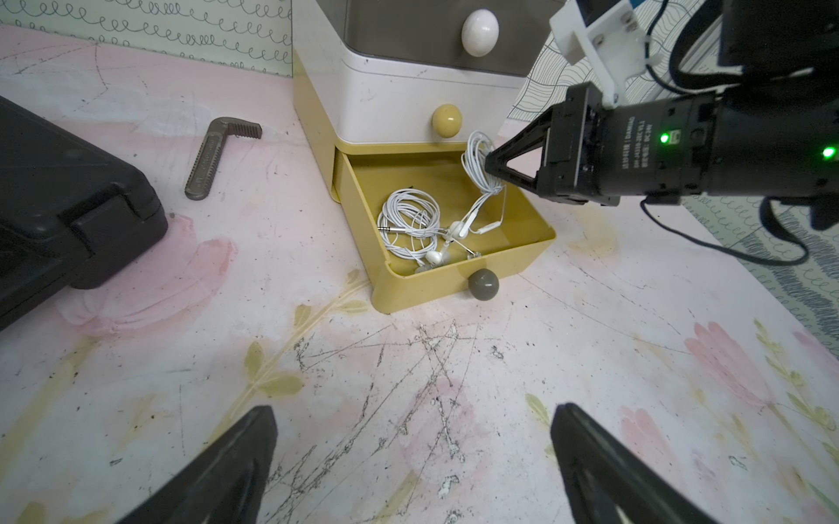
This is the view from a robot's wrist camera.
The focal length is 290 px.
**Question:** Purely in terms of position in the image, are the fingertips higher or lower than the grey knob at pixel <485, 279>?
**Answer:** In the image, the fingertips appear lower than the grey knob at pixel <485, 279>.

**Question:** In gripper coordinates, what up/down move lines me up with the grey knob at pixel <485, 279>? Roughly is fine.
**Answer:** The up/down move of the end effector in its own frame that lines it up with the grey knob at pixel <485, 279> is 54 millimetres down.

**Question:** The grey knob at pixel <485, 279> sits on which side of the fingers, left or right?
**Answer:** That's right.

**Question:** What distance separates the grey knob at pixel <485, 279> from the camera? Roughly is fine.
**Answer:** It's roughly 273 millimetres from the lens.

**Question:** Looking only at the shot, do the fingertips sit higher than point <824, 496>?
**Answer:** Yes.

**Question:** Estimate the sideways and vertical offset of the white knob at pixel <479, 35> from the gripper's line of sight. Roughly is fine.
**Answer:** The move is 50 millimetres right and 127 millimetres up.

